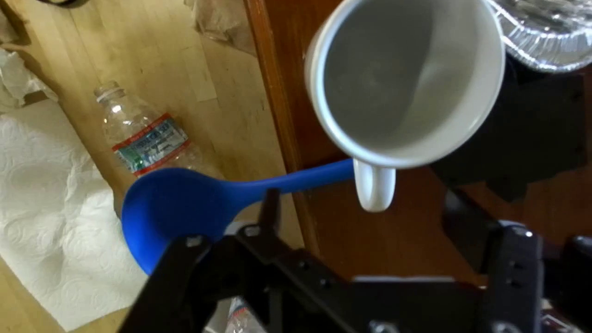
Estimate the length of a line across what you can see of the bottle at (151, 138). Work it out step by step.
Actual size ≈ 7.1 cm
Edges: (124, 163), (173, 120)
Size in the image = √((173 - 124)² + (163 - 120)²) = 65 px
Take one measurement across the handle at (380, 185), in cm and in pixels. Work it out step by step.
Actual size ≈ 2.1 cm
Edges: (356, 185), (394, 185)
Size in the image = 394 - 356 = 38 px
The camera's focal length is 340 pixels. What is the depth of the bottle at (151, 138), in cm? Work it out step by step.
Depth = focal length · actual size / size in the image = 340 · 7.1 / 65 = 37.1 cm
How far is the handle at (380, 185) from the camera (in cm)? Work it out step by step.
Depth = focal length · actual size / size in the image = 340 · 2.1 / 38 = 18.8 cm
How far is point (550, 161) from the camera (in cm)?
22.0
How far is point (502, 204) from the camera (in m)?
0.278
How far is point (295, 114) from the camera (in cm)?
24.8
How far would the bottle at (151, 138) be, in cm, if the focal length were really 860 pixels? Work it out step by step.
Depth = focal length · actual size / size in the image = 860 · 7.1 / 65 = 93.9 cm
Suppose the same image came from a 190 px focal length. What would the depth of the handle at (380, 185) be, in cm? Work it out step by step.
Depth = focal length · actual size / size in the image = 190 · 2.1 / 38 = 10.5 cm
